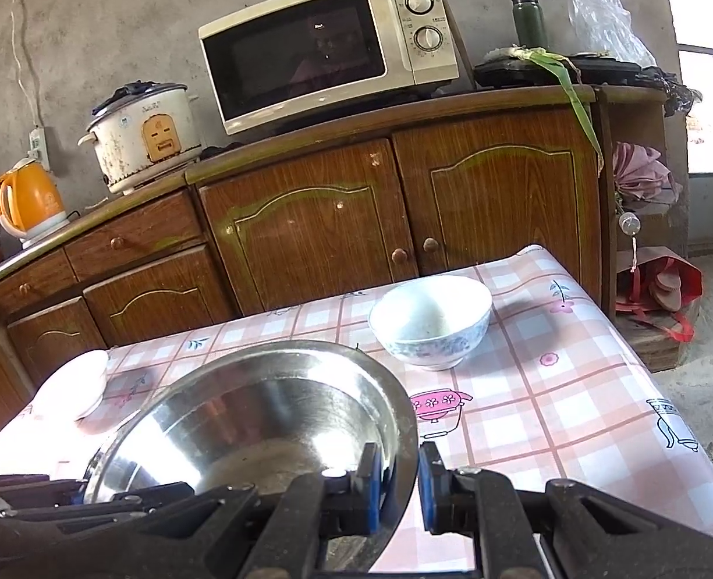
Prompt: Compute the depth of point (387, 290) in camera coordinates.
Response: approximately 25.7 inches

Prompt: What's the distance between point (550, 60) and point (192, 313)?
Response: approximately 34.3 inches

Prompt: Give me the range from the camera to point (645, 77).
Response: approximately 25.9 inches

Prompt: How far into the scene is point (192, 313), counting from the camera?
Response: approximately 36.0 inches

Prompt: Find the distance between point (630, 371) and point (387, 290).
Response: approximately 15.0 inches

